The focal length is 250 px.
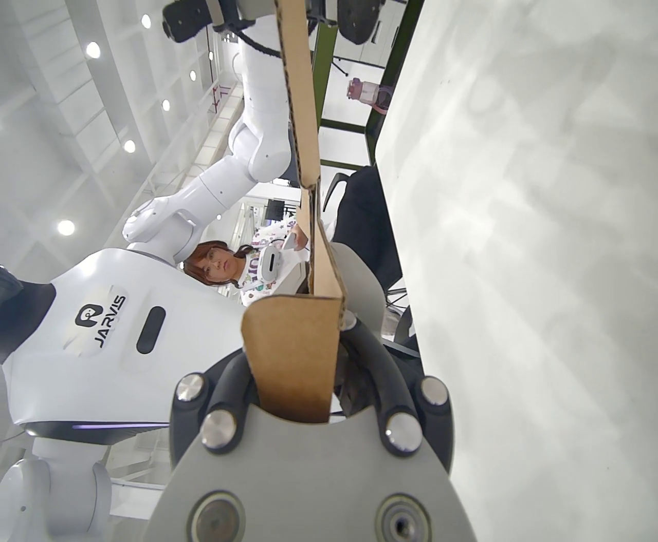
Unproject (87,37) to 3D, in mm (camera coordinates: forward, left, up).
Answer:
(3343, 3657, 3424)

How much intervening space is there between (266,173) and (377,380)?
48.2cm

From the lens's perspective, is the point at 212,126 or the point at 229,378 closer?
the point at 229,378

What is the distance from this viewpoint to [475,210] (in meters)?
0.276

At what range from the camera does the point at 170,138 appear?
5.412m

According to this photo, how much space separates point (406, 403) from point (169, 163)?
6759 mm

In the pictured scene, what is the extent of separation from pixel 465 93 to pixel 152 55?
6.541 metres

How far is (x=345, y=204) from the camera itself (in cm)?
73.9

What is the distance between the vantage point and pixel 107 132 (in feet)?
13.388

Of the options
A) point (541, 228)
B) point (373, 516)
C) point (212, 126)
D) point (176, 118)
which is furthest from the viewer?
point (212, 126)

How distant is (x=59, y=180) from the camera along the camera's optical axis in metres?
3.510

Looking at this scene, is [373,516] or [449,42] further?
[449,42]

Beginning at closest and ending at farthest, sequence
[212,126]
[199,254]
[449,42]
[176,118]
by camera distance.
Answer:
[449,42] < [199,254] < [176,118] < [212,126]

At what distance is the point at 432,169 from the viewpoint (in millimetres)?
370

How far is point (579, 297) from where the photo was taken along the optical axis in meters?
0.160

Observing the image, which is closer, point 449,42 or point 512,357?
point 512,357

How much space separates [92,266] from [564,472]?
24.01 inches

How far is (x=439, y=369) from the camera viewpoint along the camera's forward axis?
0.319 metres

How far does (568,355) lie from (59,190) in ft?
18.137

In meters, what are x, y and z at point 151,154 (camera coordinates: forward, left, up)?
(4.998, 3.562, 2.146)

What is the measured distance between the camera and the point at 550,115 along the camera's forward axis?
18.8cm

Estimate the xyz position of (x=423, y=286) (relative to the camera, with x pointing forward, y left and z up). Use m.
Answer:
(0.379, -0.160, -0.046)

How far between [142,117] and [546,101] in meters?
6.282
